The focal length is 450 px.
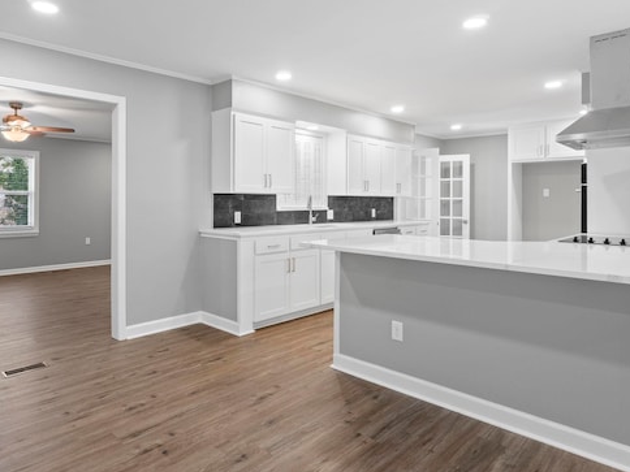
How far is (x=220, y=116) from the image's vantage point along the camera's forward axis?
14.6 feet

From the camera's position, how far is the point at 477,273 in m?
2.68

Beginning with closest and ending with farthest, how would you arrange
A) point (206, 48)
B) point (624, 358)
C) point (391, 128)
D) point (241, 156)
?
1. point (624, 358)
2. point (206, 48)
3. point (241, 156)
4. point (391, 128)

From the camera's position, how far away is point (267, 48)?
141 inches

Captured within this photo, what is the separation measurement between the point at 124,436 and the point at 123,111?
8.90 feet

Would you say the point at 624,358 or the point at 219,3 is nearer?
the point at 624,358

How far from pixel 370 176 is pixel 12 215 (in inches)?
240

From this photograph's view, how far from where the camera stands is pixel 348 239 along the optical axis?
3408mm

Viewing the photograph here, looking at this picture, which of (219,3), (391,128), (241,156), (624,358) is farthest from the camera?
(391,128)

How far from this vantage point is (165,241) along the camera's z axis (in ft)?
13.9

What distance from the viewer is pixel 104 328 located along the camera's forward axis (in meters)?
4.36

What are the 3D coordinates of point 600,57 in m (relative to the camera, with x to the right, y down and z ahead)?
(2.12, -1.33, 3.54)

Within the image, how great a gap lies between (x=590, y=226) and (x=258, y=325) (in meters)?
3.17

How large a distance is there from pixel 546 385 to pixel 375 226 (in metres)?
3.29

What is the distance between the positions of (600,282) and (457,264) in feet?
2.12

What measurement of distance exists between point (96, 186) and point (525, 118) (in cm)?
744

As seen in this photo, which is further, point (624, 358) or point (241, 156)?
point (241, 156)

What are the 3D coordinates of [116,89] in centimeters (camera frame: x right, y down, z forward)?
(-173, -128, 380)

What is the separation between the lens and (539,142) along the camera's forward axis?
675 cm

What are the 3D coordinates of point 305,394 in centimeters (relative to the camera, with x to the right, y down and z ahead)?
(-7, 102, 293)

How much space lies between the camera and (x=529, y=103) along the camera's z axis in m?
5.74

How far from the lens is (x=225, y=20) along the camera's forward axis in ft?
9.88
